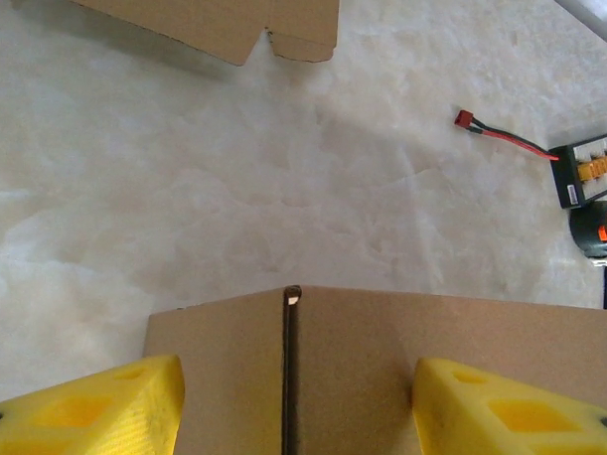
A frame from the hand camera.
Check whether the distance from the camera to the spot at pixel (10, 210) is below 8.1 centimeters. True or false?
false
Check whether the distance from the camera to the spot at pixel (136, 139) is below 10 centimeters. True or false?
false
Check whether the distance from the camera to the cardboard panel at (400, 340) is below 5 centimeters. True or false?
false
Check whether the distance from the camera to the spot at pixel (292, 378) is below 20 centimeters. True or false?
true
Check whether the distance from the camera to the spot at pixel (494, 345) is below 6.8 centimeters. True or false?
false
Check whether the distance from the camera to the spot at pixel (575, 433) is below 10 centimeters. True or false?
true
